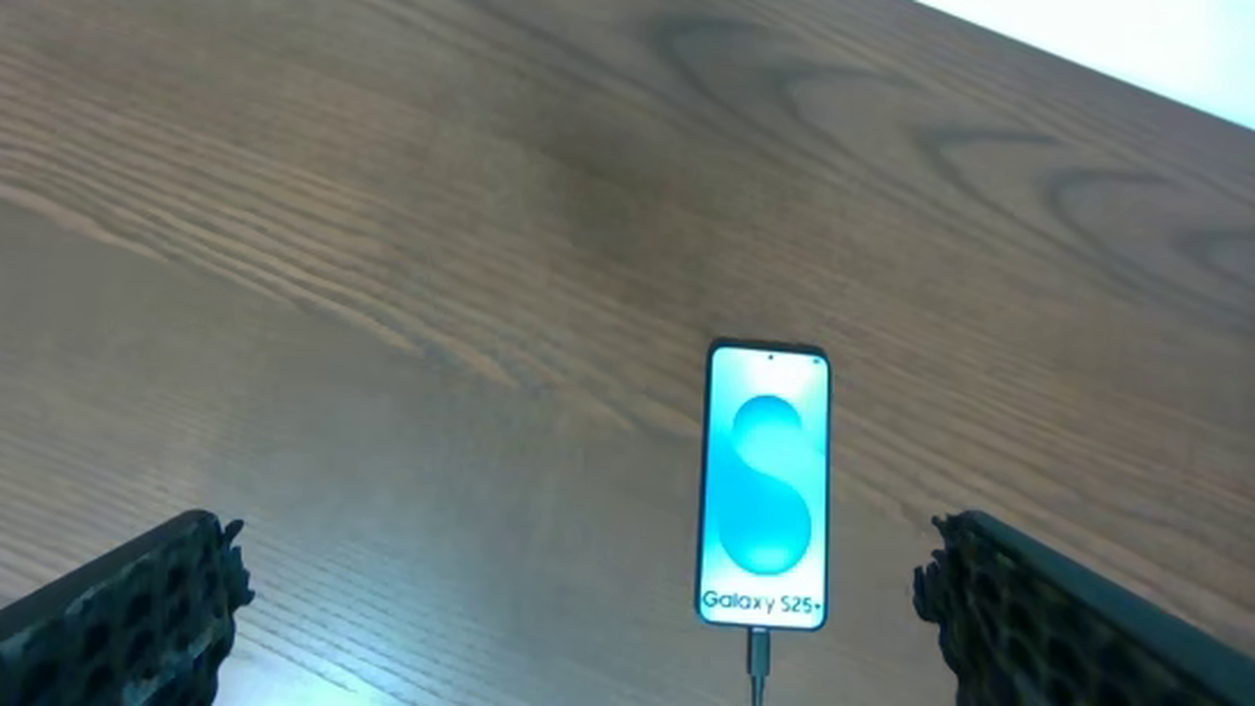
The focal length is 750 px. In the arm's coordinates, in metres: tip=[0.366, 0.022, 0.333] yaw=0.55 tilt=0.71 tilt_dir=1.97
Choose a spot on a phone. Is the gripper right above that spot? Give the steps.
Phone: at (768, 380)
Spot straight below the gripper: (495, 498)
Error right in the picture ≈ 0.160 m
Error up in the picture ≈ 0.068 m
Picture right, in the arm's axes = (cos(yaw), sin(yaw)) = (cos(0.55), sin(0.55)) = (0.853, 0.523)
Picture up, in the arm's axes = (-sin(yaw), cos(yaw)) = (-0.523, 0.853)
Move = error right * picture right + error up * picture up = 0.160 * (0.853, 0.523) + 0.068 * (-0.523, 0.853) = (0.101, 0.142) m
Goal = tip + move = (0.366, 0.022) + (0.101, 0.142) = (0.467, 0.164) m
Distance to move = sqrt(0.101^2 + 0.142^2) = 0.174 m
Lined up (within 0.02 m)? 0.174 >= 0.02, so no
